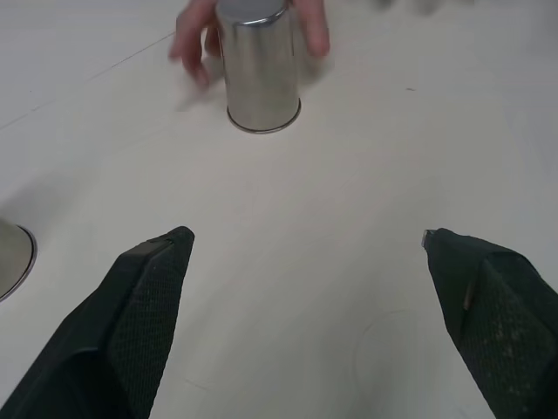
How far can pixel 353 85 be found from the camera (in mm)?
278

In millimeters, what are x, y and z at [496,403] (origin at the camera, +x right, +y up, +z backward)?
(44, -39, -68)

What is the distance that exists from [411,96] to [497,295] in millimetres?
231

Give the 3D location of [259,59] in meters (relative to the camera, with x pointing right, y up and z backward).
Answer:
(-0.013, 0.098, -0.223)

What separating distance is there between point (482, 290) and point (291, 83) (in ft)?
0.686

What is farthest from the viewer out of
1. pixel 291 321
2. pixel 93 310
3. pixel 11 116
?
pixel 11 116

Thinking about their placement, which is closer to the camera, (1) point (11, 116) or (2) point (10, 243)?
(2) point (10, 243)

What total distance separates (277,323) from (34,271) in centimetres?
16.0

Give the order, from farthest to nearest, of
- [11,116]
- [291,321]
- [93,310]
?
[11,116]
[291,321]
[93,310]

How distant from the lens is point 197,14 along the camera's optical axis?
24.5 cm

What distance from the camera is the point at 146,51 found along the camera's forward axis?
0.326 m

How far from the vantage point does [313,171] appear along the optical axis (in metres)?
0.238

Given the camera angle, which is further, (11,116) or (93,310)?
(11,116)

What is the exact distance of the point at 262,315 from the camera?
0.184m

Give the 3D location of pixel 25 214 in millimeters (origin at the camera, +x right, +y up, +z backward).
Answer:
(-178, -2, -239)

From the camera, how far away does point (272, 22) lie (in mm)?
208

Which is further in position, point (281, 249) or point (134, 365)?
point (281, 249)

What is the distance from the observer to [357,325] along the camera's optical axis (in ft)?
0.575

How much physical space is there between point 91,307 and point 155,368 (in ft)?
0.070

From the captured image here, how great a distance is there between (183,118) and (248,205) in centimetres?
10.4

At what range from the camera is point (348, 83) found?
0.916 feet

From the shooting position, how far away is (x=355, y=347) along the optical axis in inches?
6.69

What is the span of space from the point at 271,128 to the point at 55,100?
20.1 centimetres
